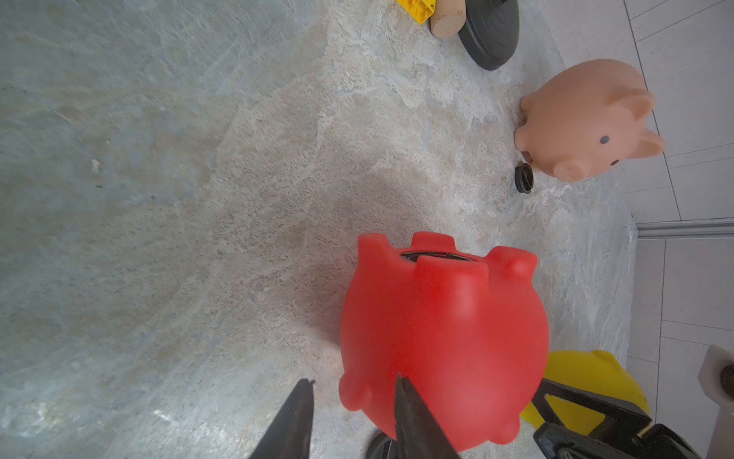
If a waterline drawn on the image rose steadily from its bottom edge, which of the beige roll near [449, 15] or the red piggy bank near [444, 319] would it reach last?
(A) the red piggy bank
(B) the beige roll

(B)

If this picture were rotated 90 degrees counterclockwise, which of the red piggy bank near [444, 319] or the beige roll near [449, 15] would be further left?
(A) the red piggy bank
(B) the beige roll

(B)

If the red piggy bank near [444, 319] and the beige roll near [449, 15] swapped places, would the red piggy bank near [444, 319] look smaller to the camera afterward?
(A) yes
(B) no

(A)

